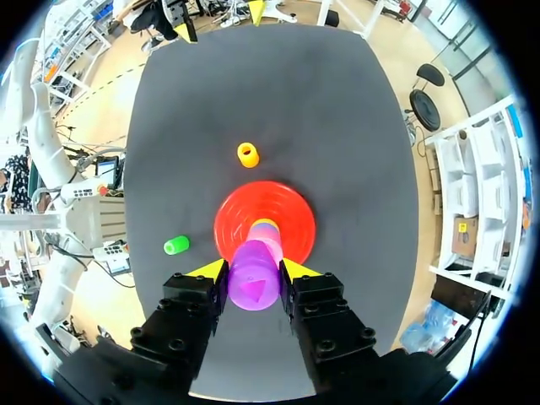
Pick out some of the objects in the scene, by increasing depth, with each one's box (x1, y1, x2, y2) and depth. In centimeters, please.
green cup: [164, 235, 190, 255]; 27.8 cm
red plate: [214, 181, 316, 264]; 28.3 cm

